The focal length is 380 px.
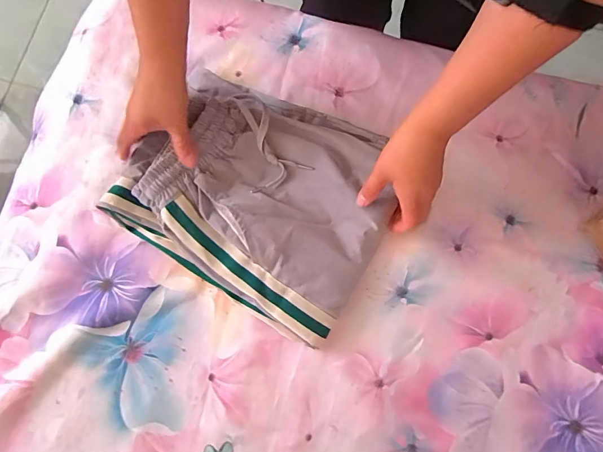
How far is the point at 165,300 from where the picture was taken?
46.8cm

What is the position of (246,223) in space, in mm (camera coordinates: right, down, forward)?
(-63, -3, 439)

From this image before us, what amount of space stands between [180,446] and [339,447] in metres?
0.181

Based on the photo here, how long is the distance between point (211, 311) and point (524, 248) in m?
0.402

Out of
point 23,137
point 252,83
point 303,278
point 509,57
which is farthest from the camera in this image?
point 23,137

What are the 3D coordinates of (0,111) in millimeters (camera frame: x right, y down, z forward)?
(-860, -326, 1097)

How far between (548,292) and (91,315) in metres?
0.563

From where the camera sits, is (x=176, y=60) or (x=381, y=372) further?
(x=381, y=372)

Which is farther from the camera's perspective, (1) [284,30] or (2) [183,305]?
(1) [284,30]

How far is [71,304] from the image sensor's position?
463 millimetres

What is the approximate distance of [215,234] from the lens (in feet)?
1.487

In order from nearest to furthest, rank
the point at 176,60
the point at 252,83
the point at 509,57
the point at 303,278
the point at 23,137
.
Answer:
the point at 509,57 < the point at 176,60 < the point at 303,278 < the point at 252,83 < the point at 23,137

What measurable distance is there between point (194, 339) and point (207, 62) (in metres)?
0.369

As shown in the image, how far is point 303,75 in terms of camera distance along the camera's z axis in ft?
1.737

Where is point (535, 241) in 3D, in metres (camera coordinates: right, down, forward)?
(0.298, 0.020, 0.490)

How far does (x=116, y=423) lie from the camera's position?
0.435m

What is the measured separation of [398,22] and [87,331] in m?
0.650

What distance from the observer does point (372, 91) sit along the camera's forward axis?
0.524 m

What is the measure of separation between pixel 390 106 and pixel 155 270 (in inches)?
14.79

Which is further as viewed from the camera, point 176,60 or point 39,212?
point 39,212

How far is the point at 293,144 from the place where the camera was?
472mm

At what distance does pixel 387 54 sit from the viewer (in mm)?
533

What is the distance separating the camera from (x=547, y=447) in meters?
0.457
